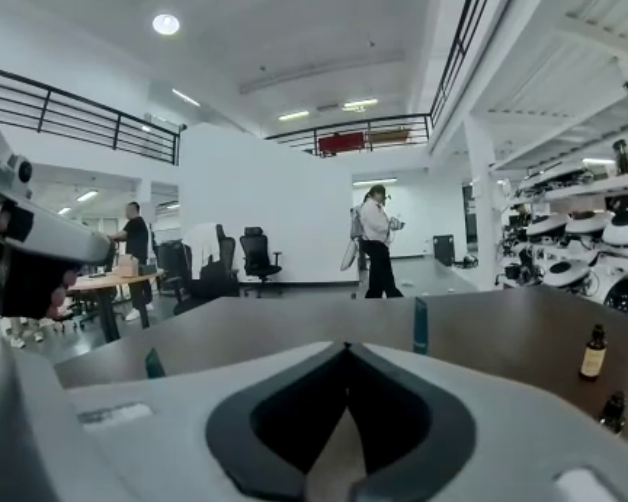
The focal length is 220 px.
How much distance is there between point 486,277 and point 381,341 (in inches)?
103.24

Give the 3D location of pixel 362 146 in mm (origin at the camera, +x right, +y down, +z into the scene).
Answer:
(1137, -2559, 4928)

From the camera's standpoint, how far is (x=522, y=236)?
1.47 metres

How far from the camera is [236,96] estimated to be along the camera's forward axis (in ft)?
20.49

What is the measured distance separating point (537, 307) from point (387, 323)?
38.5cm

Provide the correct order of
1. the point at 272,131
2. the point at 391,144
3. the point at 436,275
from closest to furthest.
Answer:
1. the point at 436,275
2. the point at 391,144
3. the point at 272,131

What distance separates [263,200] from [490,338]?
3.97m

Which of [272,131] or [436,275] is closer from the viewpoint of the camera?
[436,275]

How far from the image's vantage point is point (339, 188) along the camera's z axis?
11.866ft

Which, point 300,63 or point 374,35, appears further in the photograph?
point 300,63

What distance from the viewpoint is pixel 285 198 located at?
150.84 inches

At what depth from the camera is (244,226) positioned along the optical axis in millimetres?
4066

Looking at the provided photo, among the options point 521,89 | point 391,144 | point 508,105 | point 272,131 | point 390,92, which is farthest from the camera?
point 272,131

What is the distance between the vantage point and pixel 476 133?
201.0cm

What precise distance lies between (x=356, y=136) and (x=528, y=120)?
3.69 metres

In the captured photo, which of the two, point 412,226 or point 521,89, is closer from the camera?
point 521,89

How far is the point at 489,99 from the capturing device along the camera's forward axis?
1.66 m

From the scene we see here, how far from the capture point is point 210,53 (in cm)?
426.7

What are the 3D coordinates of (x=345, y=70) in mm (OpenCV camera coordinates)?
(752, -5335, 5321)

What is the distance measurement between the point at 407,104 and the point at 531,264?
7.41 metres

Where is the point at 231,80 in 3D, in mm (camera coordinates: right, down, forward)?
(-2652, -5032, 5541)

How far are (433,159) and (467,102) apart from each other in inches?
93.11

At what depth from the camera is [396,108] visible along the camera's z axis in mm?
6815
